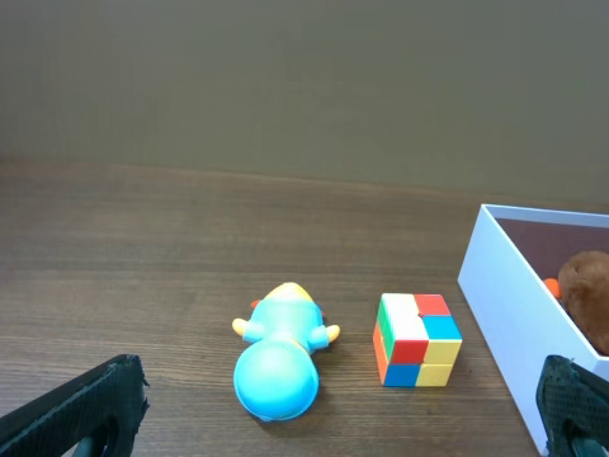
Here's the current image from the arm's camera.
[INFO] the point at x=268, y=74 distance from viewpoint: 55.5 centimetres
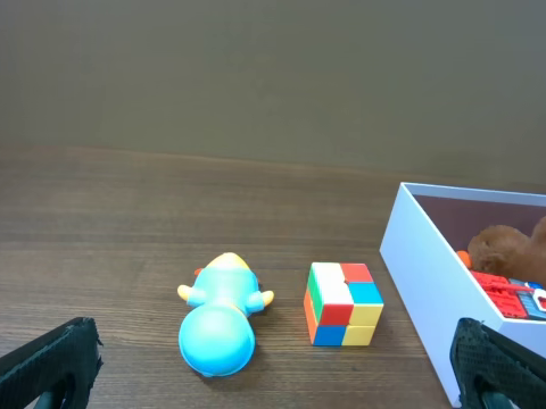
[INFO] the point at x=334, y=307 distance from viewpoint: 27.8 centimetres
